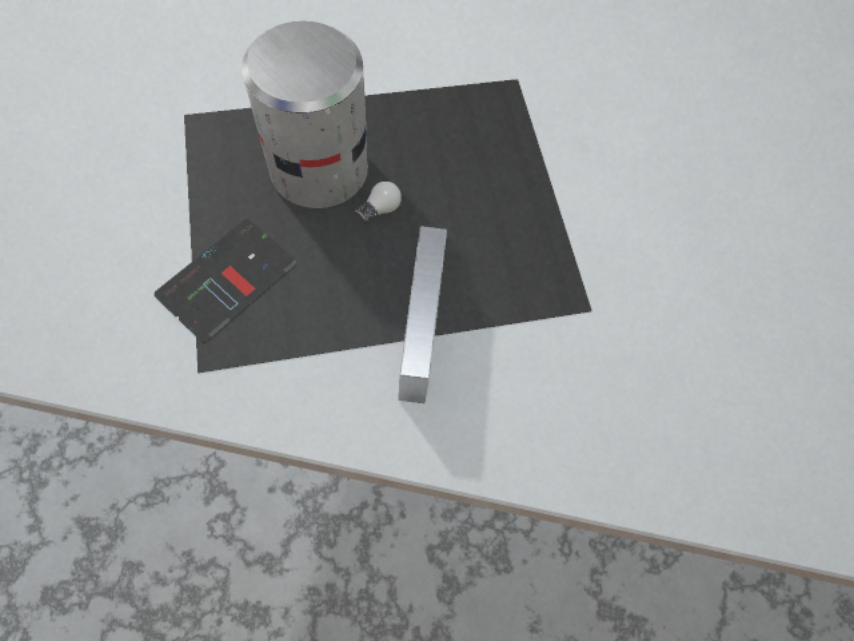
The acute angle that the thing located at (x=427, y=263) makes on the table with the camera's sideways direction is 84°.
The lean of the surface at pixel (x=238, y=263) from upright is 90°.
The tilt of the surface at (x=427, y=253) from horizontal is 0°.
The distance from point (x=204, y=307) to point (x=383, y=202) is 0.145 meters.
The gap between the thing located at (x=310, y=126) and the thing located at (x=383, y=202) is 0.011 meters.
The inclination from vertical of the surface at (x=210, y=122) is 90°.
